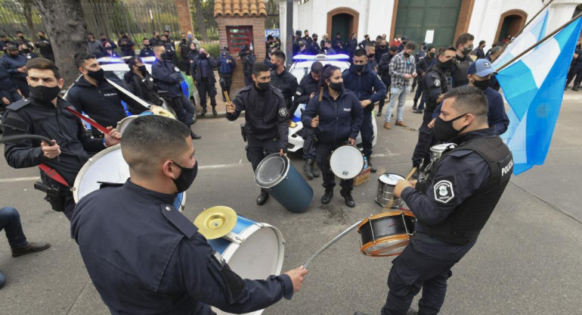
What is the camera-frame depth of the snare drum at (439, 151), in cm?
352.4
